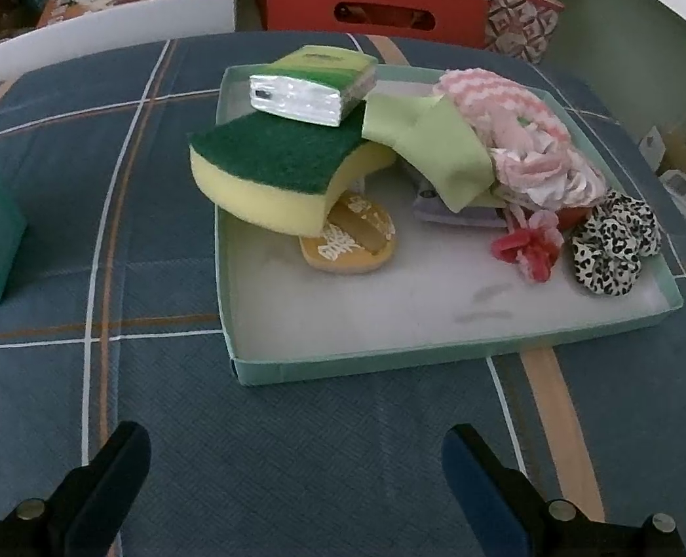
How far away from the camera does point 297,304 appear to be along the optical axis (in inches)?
7.44

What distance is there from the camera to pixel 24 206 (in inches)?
8.23

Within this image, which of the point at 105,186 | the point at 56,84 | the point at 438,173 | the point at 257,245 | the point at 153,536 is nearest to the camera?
the point at 153,536

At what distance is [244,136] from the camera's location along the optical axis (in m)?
0.173

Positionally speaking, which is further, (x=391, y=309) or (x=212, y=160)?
(x=391, y=309)

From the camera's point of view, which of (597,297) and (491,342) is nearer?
(491,342)

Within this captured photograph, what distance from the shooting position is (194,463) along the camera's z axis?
14.8 cm

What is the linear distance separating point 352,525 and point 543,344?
0.134 m

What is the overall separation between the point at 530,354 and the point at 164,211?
0.221m

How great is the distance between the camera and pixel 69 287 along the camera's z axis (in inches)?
7.17

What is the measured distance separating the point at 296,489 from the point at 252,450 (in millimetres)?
25

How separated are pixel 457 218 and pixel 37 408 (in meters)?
0.239

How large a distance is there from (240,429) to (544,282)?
0.580ft

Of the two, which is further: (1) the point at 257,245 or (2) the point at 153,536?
(1) the point at 257,245

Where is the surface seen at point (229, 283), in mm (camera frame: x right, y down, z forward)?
(-54, 2, 189)

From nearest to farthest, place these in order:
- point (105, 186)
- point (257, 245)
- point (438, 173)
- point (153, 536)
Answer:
point (153, 536) → point (438, 173) → point (257, 245) → point (105, 186)

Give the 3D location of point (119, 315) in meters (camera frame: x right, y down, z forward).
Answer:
(-0.111, 0.017, 0.178)

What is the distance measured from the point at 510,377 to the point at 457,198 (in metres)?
0.093

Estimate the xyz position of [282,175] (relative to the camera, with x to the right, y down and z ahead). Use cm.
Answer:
(-2.4, -4.2, 15.8)

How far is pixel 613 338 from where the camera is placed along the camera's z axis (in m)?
0.213

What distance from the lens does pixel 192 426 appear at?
0.512 feet

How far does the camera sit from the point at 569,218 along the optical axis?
9.12 inches

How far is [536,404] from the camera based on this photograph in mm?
184
